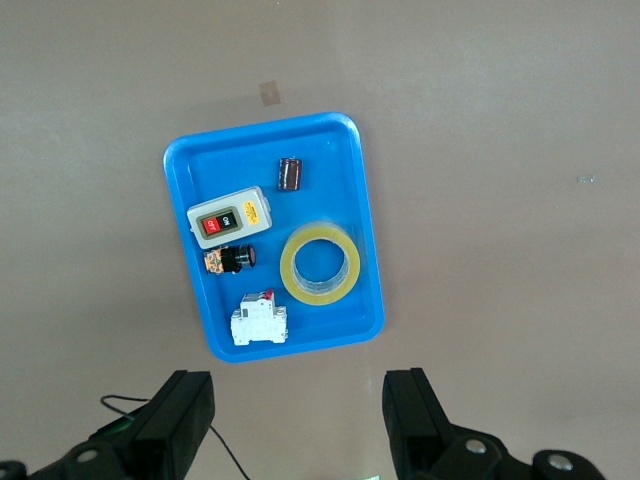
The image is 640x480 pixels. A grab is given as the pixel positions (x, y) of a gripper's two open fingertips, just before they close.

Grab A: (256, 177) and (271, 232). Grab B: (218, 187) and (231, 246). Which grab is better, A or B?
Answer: B

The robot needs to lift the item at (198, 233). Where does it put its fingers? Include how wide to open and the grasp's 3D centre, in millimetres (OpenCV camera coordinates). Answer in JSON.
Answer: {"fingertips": [[222, 188], [242, 241]], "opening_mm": 78, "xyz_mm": [-124, -40, 534]}

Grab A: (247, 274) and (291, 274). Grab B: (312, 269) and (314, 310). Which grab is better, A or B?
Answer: B

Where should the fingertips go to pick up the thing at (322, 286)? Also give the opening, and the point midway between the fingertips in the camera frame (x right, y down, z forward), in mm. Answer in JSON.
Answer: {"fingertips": [[274, 266], [302, 263]], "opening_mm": 40, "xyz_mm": [-50, 30, 558]}

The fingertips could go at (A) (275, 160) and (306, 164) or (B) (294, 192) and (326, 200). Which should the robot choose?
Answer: A

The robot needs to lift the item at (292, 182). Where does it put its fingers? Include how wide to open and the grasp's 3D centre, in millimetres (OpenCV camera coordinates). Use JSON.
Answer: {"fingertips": [[273, 171], [307, 175]], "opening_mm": 48, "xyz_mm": [-46, -99, 543]}

